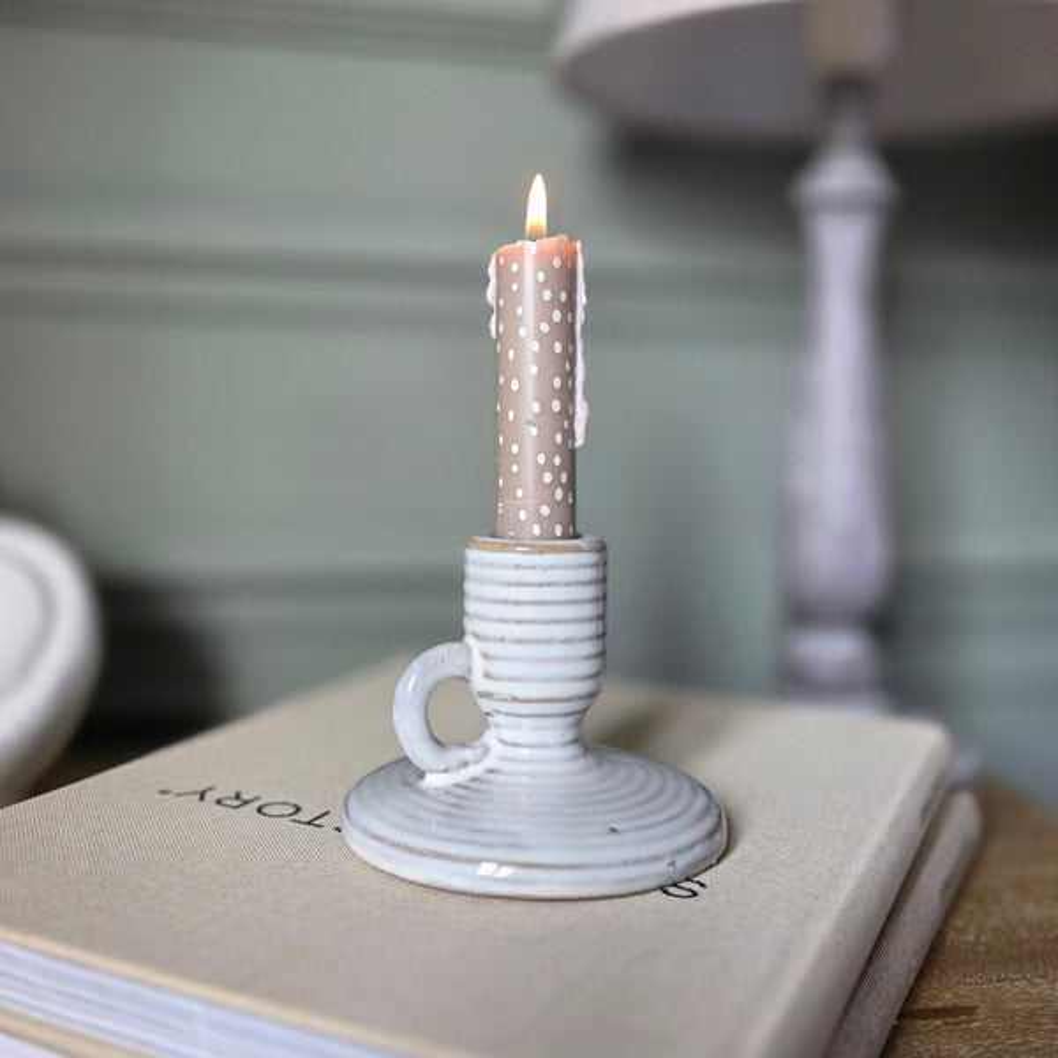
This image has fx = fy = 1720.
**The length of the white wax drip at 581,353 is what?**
close to 0.055 m

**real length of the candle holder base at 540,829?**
About 0.098 m.

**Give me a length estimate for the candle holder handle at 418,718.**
That's around 0.034 m.

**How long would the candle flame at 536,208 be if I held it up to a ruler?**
Around 0.017 m long.

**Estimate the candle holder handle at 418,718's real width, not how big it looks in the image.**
Somewhere near 0.024 m.

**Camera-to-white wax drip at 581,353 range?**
About 0.466 m.

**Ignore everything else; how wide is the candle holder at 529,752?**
I'd put it at 0.095 m.

